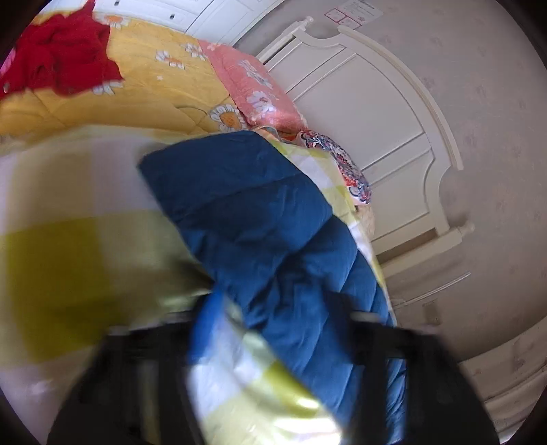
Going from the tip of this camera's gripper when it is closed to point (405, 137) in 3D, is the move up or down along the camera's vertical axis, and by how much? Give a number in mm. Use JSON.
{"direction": "up", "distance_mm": 431}

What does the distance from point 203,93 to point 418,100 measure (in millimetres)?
893

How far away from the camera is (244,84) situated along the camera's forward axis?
660mm

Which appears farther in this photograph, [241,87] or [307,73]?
[307,73]

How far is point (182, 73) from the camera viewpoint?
499 millimetres

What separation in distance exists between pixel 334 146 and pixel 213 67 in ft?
2.137

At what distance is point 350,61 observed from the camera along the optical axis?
77.4cm

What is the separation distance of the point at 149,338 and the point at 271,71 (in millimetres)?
1369

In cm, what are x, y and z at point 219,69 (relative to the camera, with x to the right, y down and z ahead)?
(-22.6, -65.7, 68.4)

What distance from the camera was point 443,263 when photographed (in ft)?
2.473

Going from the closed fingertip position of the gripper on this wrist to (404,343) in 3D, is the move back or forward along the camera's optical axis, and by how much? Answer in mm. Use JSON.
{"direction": "back", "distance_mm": 73}

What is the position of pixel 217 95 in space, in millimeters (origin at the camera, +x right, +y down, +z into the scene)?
(-188, -436, 587)

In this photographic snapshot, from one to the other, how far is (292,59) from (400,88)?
0.628m

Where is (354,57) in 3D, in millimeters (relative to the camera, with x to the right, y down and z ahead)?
(409, -855, 755)

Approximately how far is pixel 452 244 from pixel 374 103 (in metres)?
0.735

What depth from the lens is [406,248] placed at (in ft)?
2.736

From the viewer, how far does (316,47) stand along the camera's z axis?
0.839m

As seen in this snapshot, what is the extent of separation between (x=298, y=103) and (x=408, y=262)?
3.172 feet

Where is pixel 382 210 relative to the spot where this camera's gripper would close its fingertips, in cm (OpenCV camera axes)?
(49.5, -10.6, 73.7)

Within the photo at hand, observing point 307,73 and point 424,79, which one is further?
point 307,73

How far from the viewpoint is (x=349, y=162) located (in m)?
0.896

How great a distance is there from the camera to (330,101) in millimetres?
893

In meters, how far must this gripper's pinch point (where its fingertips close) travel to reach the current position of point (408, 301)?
1.071

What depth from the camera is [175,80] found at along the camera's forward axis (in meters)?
0.459
